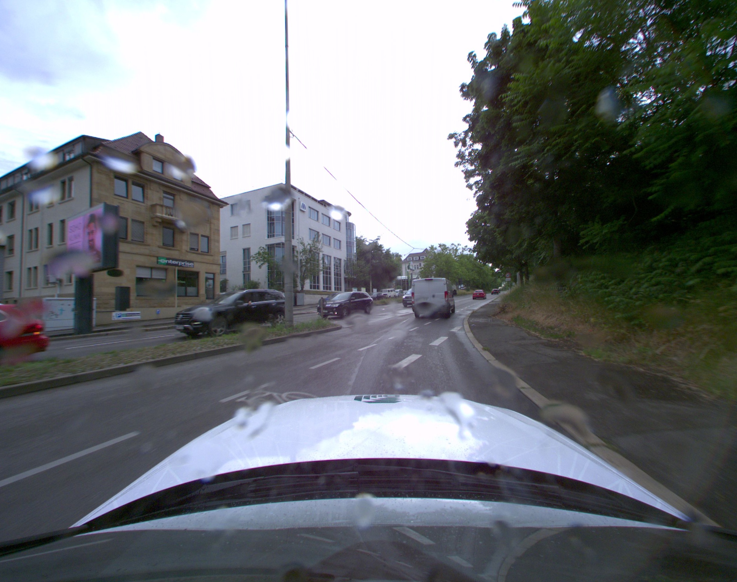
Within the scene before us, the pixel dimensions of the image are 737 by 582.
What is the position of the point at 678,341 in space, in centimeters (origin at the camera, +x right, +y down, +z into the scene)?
(526, 83, 462)

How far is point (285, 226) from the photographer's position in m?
11.0

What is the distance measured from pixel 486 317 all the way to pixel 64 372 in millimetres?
14530

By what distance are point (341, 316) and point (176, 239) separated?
62.0 ft

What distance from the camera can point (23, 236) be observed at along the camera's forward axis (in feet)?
82.1

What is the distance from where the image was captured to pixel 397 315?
17762 mm

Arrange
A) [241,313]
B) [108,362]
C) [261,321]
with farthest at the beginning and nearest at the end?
[261,321] > [241,313] > [108,362]

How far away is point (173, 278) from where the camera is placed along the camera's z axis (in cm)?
2496

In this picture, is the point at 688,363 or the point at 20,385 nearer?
the point at 688,363

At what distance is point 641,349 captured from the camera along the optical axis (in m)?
5.10

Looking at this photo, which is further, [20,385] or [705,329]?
[20,385]

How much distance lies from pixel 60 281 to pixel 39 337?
22.4 m

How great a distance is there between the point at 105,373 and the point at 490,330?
10.4m

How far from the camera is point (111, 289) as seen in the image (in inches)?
824

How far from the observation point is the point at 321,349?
768 cm

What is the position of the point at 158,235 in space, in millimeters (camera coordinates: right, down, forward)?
(-17899, -4694, 24015)

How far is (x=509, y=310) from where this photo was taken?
1433 cm

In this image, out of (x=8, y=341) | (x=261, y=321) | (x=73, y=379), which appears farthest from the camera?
(x=261, y=321)

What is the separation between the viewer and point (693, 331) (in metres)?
4.40

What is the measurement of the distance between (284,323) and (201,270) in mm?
21289

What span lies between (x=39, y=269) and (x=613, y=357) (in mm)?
36913

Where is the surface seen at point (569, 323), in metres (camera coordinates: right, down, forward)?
(5.82, 0.94, 7.96)
